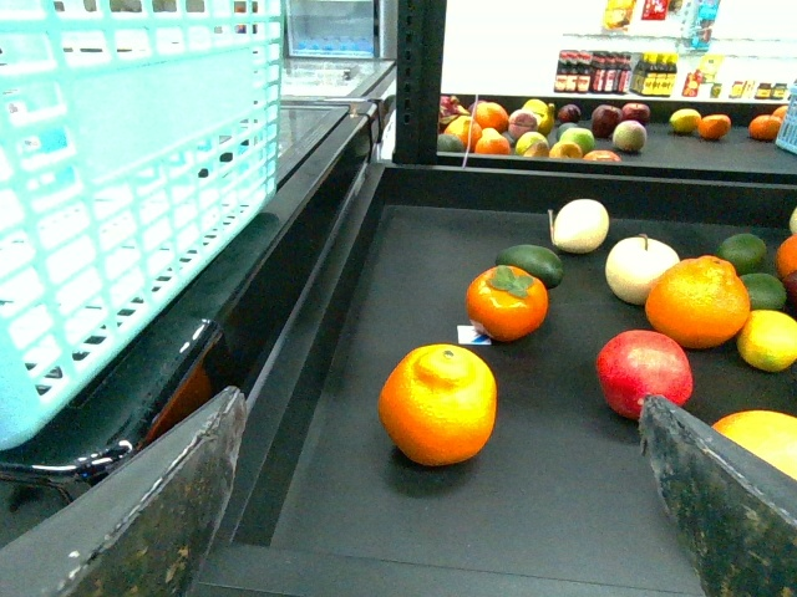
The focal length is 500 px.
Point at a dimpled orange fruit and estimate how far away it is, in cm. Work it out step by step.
Pixel: (437, 404)
Edges: (437, 343), (437, 465)
Size in the image = 465 - 343 = 122 px
Physical size ~ 9.6 cm
Distance = focal length * physical size / size in the image = 500 * 9.6 / 122 = 39.3 cm
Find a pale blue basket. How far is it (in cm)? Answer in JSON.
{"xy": [125, 187], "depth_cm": 23.5}
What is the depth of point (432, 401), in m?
0.384
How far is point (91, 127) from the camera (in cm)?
20.1
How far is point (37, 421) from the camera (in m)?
0.193
